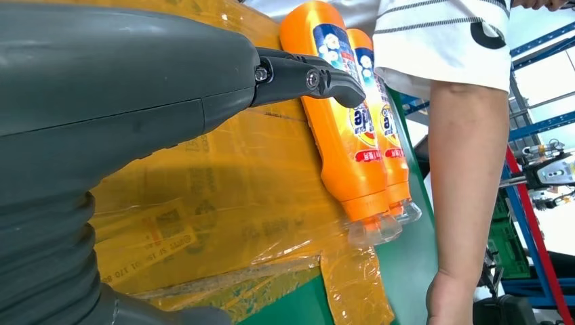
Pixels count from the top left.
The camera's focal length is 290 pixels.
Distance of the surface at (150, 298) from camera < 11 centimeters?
no
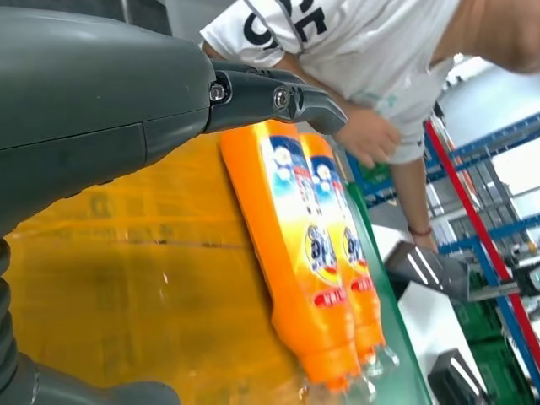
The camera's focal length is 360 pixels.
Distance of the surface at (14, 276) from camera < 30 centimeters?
yes
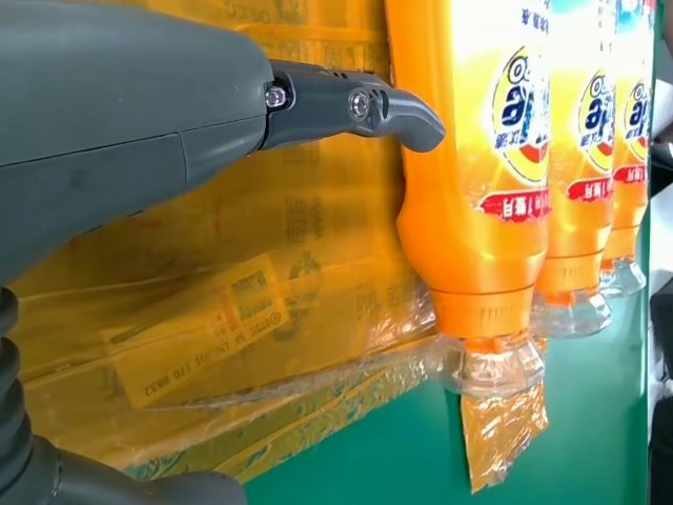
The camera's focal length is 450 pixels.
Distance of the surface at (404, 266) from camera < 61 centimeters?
yes
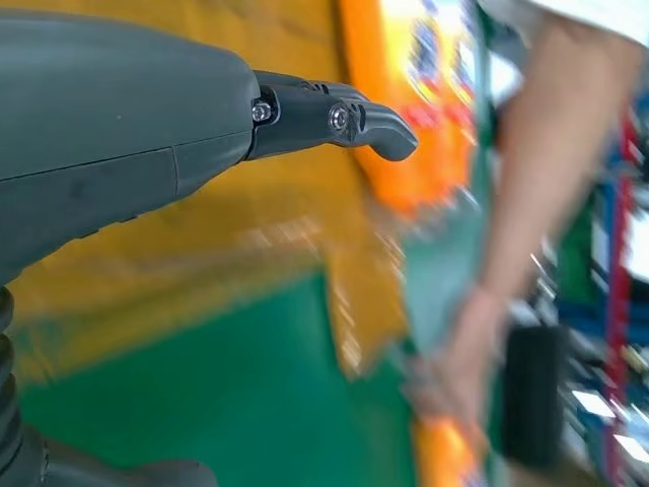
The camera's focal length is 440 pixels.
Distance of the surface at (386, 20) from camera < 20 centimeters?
no
